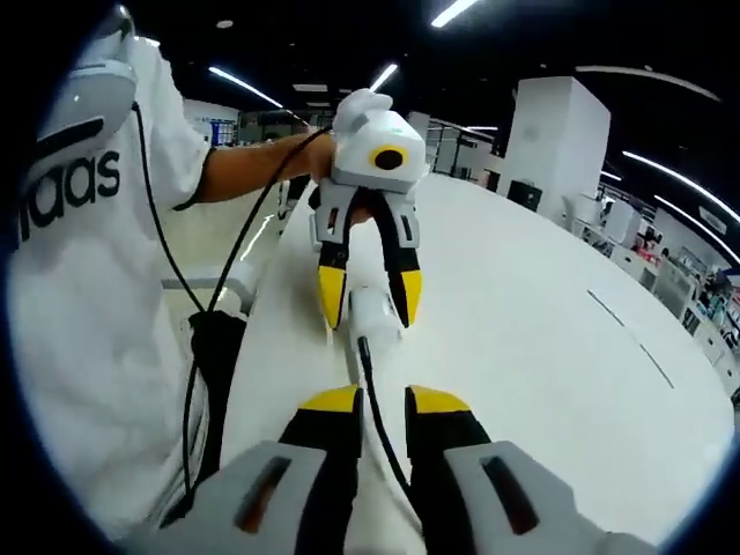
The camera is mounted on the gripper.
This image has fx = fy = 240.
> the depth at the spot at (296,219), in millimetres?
442 millimetres.
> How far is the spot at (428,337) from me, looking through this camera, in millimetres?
221 millimetres.
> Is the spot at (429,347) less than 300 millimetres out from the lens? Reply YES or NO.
YES.
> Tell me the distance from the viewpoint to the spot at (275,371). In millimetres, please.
161 millimetres.
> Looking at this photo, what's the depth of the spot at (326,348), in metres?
0.191 metres.
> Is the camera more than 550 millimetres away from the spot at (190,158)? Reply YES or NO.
NO.
